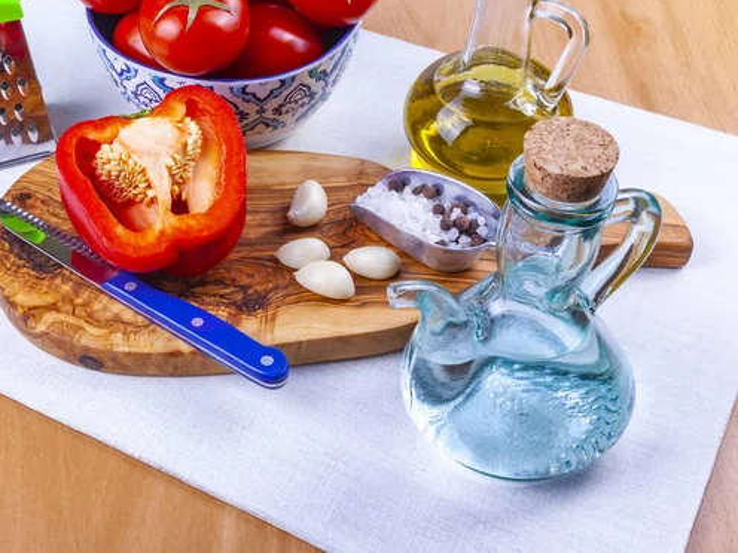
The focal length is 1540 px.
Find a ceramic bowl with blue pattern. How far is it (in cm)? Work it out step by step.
Location: (246, 97)
Edges: (106, 67), (329, 94)
Apparent span = √((329 - 106)² + (94 - 67)²) = 225 px
Actual span ≈ 13.0 cm
Distance from the camera = focal length · actual span / apparent span = 1540 · 13.0 / 225 = 89.0 cm
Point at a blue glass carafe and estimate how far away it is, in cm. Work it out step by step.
Location: (528, 339)
Edges: (472, 467), (609, 179)
Apparent span = √((609 - 472)² + (467 - 179)²) = 319 px
Actual span ≈ 15.3 cm
Distance from the camera = focal length · actual span / apparent span = 1540 · 15.3 / 319 = 73.9 cm
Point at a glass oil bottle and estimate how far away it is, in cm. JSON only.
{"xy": [496, 51], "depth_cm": 86.5}
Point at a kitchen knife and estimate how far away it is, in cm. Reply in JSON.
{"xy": [149, 299], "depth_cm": 80.2}
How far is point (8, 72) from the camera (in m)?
0.91
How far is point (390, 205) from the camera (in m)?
0.85
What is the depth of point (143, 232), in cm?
80.5
